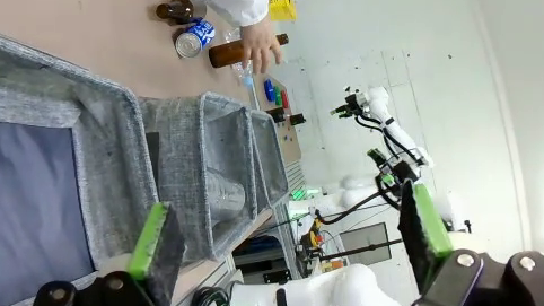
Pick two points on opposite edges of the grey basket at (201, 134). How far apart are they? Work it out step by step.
True size ≈ 20.0 cm
Edge pixels: (193, 98), (211, 259)
Apparent size = sqrt((211 - 193)^2 + (259 - 98)^2) = 162 px
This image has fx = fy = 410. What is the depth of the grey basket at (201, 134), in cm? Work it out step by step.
Depth = focal length * true size / apparent size = 410 * 20.0 / 162 = 50.6 cm
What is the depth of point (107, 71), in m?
0.50
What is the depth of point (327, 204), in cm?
230.9
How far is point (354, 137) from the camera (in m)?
3.85
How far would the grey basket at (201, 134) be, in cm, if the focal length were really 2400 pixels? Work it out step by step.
Depth = focal length * true size / apparent size = 2400 * 20.0 / 162 = 296.3 cm
